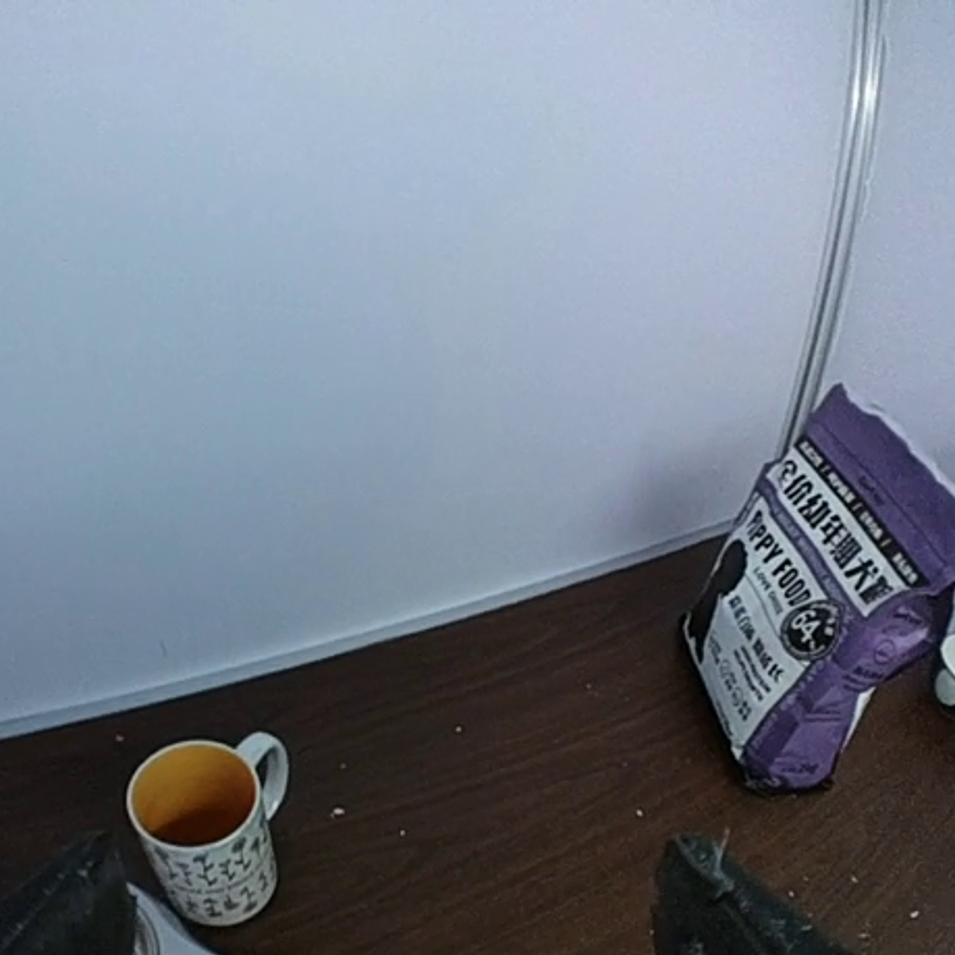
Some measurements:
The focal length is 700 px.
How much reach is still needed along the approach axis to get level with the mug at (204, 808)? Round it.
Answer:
About 27 cm
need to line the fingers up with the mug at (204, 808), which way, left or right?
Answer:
Left
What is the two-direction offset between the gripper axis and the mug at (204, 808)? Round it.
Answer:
13 cm to the left, then 29 cm down
